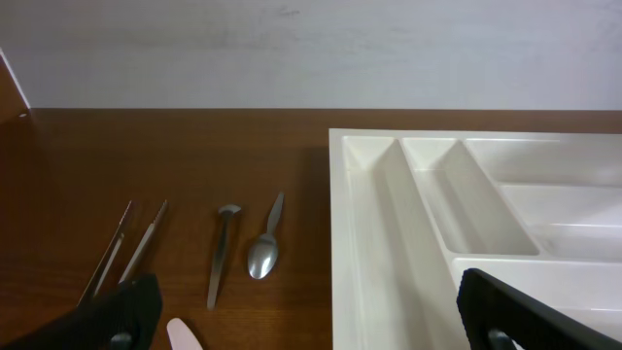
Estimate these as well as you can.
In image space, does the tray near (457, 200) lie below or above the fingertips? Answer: Above
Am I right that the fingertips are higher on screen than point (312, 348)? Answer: Yes
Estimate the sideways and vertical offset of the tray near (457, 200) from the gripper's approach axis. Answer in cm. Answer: Right 17.9 cm / down 12.6 cm
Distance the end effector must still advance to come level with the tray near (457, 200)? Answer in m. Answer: Approx. 0.265 m
